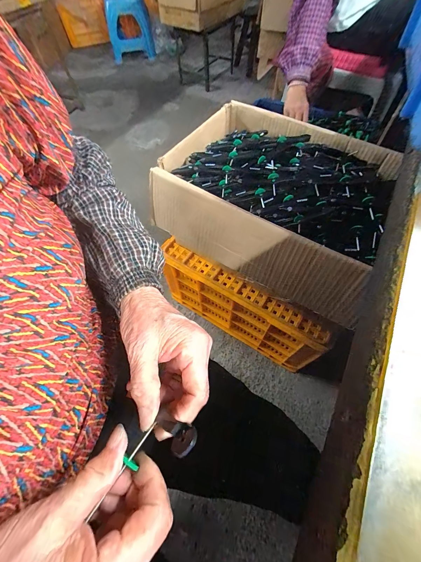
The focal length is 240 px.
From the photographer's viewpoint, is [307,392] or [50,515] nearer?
[50,515]

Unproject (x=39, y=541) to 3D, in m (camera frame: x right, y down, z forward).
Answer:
(-0.087, 0.132, 0.124)

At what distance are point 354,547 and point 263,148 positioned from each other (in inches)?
19.94

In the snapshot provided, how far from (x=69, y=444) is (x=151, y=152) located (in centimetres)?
157.3

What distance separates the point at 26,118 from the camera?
18.1cm

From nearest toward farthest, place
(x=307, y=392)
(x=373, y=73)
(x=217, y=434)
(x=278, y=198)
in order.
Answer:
(x=217, y=434)
(x=278, y=198)
(x=307, y=392)
(x=373, y=73)

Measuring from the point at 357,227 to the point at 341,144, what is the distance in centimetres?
20.7

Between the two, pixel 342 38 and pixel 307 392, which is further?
pixel 342 38

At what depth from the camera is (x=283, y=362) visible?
0.750m

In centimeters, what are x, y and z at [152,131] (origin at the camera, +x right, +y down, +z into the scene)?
(-37.8, -98.3, 160.1)

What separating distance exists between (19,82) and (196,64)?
234.6cm

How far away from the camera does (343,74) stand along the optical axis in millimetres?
875

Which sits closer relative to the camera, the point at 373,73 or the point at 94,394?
the point at 94,394

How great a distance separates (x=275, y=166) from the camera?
0.420 metres

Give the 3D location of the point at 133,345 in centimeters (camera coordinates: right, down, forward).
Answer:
(-6.2, 5.2, 19.6)

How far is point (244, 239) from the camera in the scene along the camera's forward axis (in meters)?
0.413

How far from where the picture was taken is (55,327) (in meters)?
0.189

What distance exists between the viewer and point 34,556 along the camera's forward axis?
119 millimetres

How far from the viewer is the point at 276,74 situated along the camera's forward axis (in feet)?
4.755

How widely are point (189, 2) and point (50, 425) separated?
227.9 centimetres

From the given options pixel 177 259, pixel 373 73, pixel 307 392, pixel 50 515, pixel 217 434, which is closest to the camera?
pixel 50 515

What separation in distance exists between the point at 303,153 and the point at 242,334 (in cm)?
52.0

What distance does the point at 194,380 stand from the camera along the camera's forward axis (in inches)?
7.20
